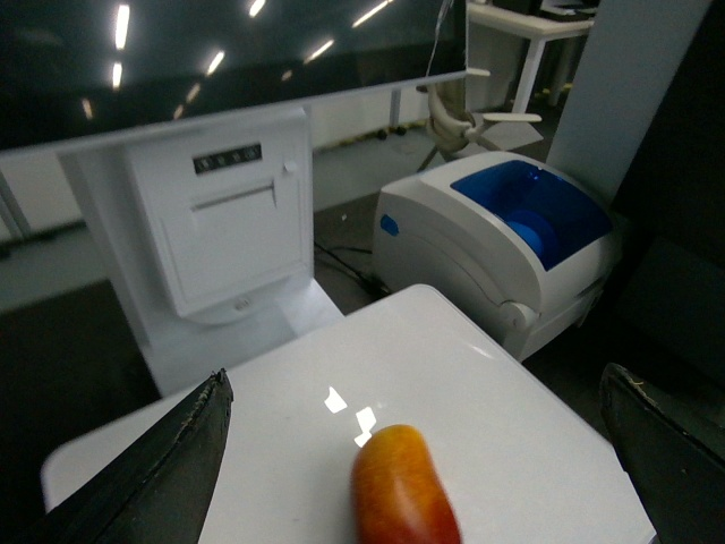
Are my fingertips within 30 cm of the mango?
Yes
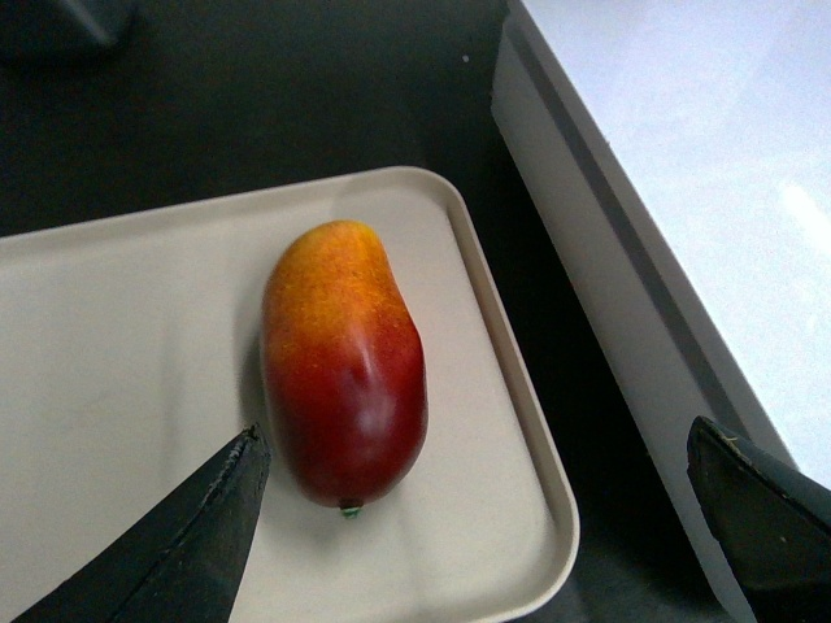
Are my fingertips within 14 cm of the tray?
No
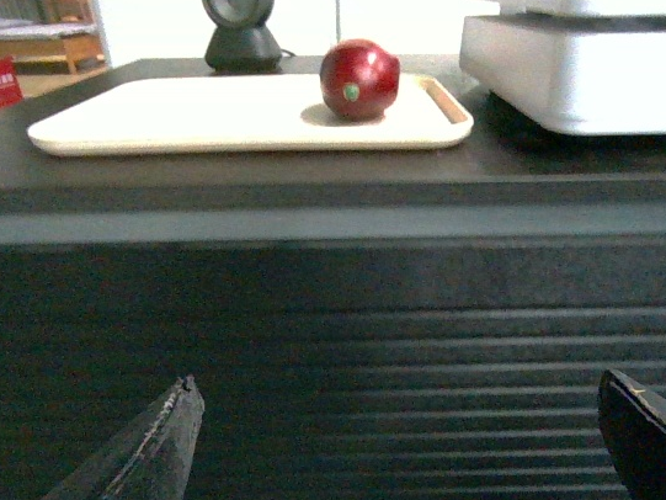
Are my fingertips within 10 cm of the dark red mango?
No
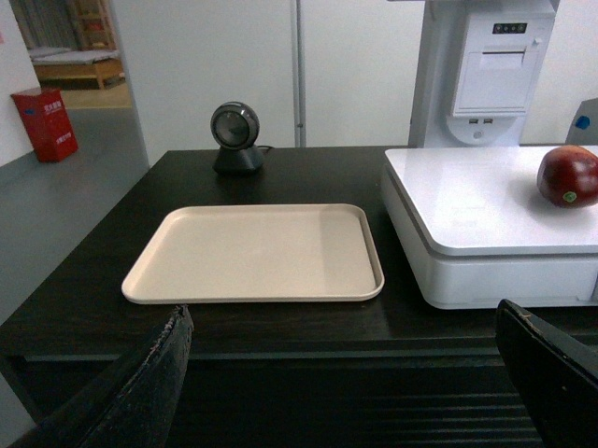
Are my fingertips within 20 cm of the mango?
No
